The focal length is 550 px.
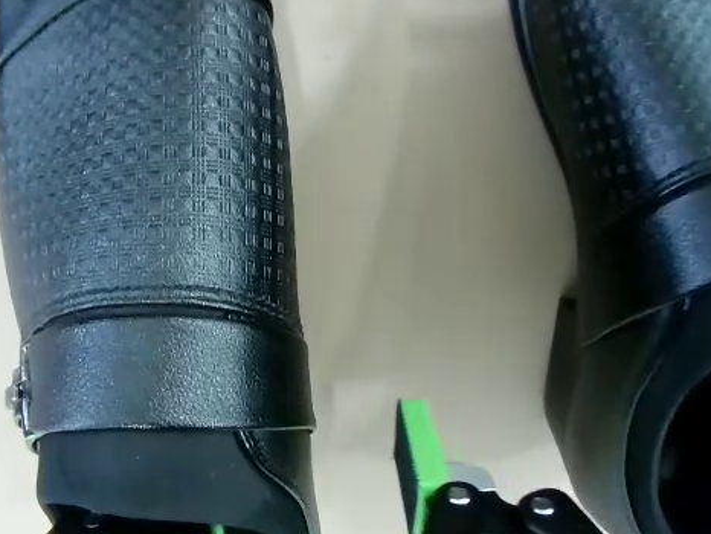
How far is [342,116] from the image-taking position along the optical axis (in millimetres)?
169

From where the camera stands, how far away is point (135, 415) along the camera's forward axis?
0.320ft

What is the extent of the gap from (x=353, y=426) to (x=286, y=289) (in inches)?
4.31

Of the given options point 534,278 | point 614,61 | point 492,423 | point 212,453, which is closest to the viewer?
point 212,453

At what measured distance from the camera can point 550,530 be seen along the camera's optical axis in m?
0.093

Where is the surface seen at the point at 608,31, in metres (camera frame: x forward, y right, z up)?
(0.123, 0.065, 0.060)

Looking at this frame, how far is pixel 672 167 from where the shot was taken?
0.115m

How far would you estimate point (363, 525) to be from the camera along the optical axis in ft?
0.798

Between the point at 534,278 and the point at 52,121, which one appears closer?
the point at 52,121

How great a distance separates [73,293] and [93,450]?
3.4 cm

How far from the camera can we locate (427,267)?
0.193 m

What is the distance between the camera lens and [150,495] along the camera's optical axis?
0.091 m

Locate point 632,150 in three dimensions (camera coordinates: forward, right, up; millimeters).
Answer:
(124, 69, 29)

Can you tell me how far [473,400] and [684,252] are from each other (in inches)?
4.91

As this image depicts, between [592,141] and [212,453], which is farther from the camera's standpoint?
[592,141]

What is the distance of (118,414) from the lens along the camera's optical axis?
98 millimetres

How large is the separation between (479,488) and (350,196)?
4.04 inches

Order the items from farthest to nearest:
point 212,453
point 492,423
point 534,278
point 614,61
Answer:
point 492,423 > point 534,278 > point 614,61 > point 212,453

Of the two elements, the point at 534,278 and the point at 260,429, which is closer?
the point at 260,429

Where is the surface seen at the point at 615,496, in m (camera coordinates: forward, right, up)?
(0.146, 0.080, -0.068)

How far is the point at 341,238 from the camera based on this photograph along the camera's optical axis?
0.607 feet

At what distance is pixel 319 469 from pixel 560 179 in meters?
0.151

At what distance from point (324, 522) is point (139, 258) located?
0.181m
